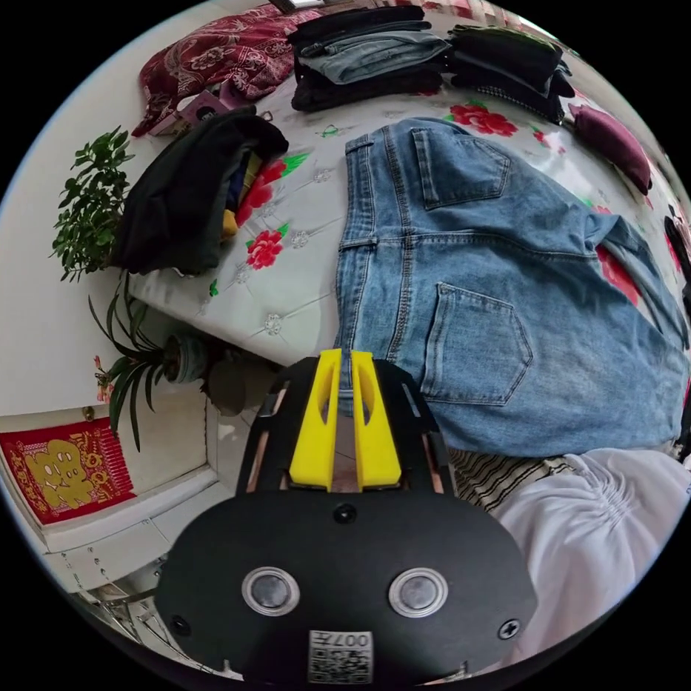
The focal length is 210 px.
Prompt: What is the depth value of the point at 415,501? Use cm. Tell me briefly.
Response: Close to 5 cm.

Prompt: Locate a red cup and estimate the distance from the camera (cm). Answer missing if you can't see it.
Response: missing

Prompt: Point to any blue jeans, then give the depth in cm. Answer missing if you can't see it.
Response: 495,303, 18 cm

